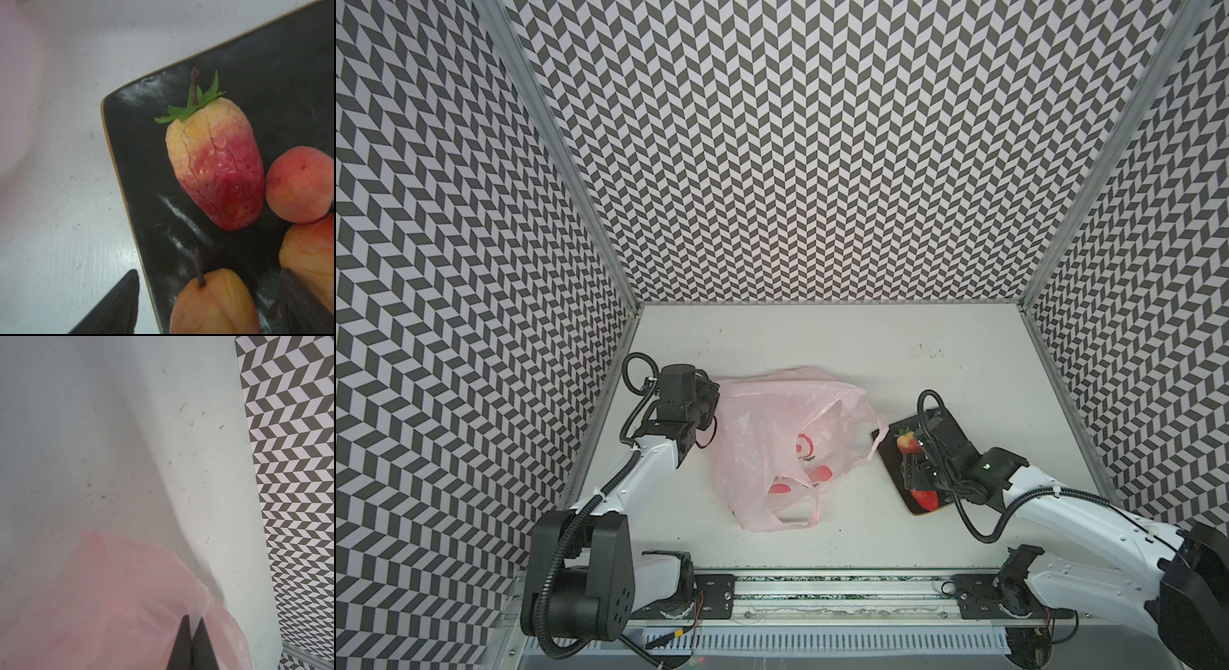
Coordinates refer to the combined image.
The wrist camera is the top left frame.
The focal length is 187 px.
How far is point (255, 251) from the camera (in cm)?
12.7
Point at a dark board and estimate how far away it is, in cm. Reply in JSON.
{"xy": [323, 86], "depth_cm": 12.5}
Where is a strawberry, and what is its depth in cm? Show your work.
Location: (214, 162)
Endpoints: (190, 87), (240, 227)
Apparent size = √((240 − 190)² + (227 − 87)²) = 149 px
Physical size ≈ 8.3 cm
Depth = focal length × physical size / apparent size = 187 × 8.3 / 149 = 10.4 cm
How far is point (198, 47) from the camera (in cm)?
14.3
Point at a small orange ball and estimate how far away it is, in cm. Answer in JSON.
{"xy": [302, 185], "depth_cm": 9.9}
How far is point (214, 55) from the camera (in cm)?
13.3
